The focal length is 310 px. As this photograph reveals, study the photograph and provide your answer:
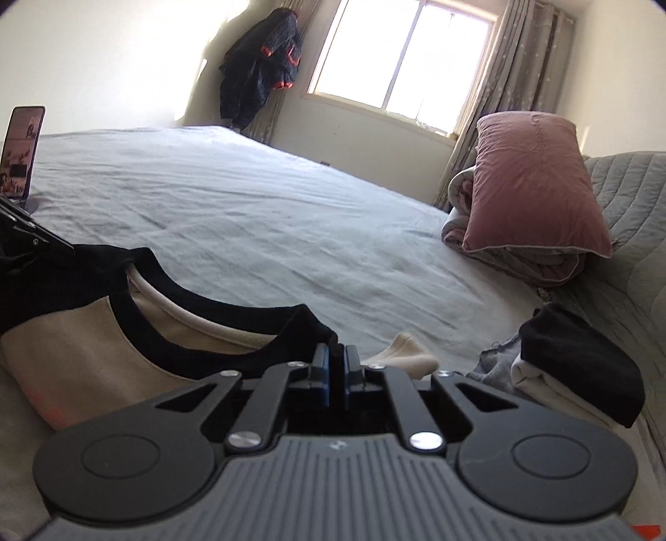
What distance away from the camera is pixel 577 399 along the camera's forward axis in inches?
9.66

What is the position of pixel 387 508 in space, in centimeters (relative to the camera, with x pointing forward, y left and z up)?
(3.8, -0.8, -3.7)

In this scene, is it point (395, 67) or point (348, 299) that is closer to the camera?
point (348, 299)

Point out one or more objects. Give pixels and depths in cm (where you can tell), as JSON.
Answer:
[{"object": "stand", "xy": [31, 204]}, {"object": "dark jacket", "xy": [266, 66], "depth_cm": 208.6}]

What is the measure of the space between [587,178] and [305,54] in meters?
2.600

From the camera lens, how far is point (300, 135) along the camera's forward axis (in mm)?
2575

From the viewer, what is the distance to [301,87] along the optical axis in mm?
2406

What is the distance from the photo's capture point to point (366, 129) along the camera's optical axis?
2.405 meters

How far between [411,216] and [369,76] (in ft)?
6.481

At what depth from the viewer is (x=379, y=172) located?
248.6 cm

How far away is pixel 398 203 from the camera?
1.255 m

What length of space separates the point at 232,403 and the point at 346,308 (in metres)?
0.338

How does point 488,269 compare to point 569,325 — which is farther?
point 488,269

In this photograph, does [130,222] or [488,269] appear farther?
[488,269]

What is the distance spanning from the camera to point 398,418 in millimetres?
64

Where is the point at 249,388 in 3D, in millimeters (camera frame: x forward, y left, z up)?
(83, 25, -32)

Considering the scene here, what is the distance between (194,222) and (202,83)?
7.603 feet

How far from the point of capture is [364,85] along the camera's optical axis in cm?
235.6
